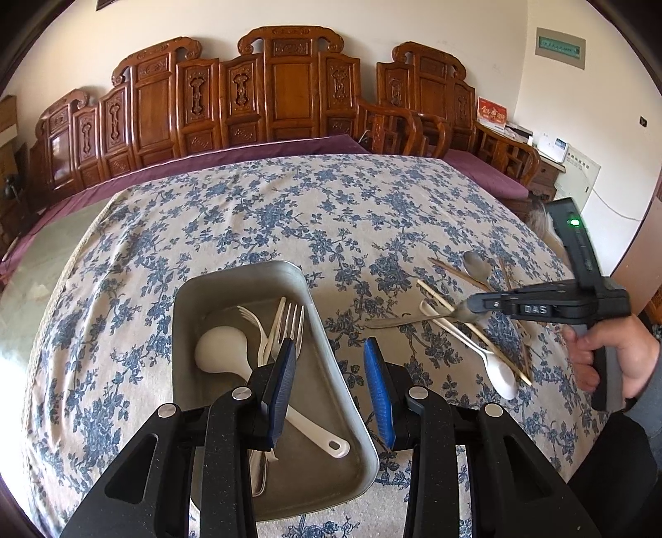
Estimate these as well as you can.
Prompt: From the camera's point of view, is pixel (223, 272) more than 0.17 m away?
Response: Yes

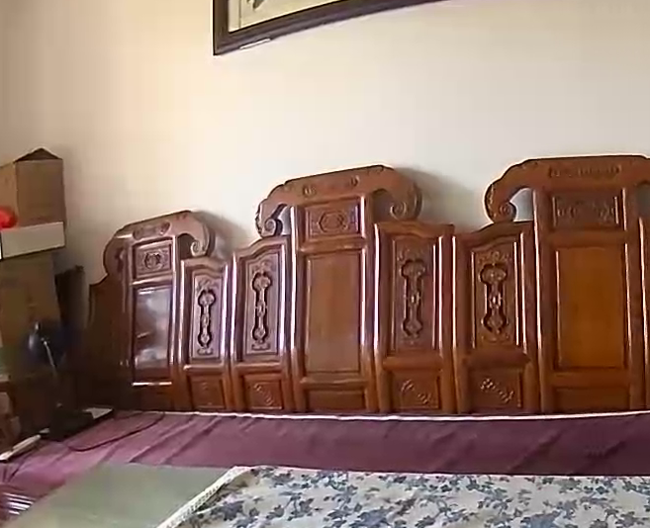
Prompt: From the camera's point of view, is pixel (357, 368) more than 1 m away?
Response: Yes

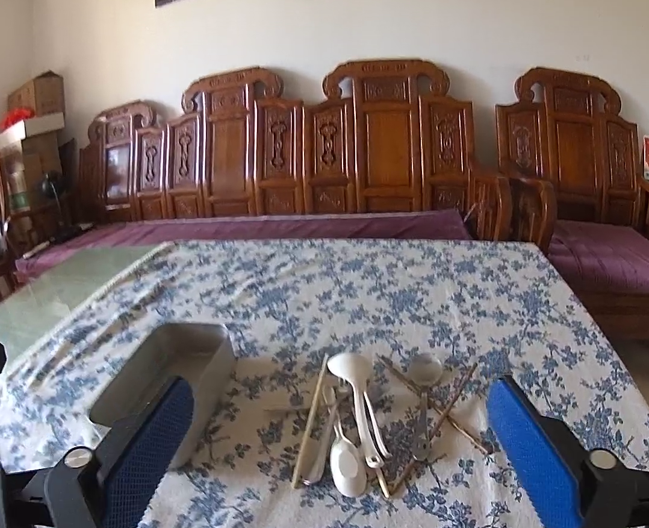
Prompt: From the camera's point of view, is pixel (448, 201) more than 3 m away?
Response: No

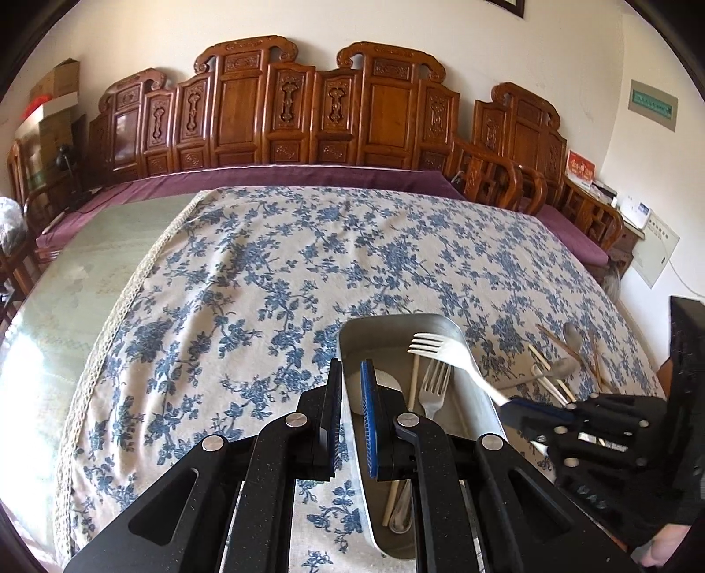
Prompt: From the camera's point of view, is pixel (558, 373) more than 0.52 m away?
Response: No

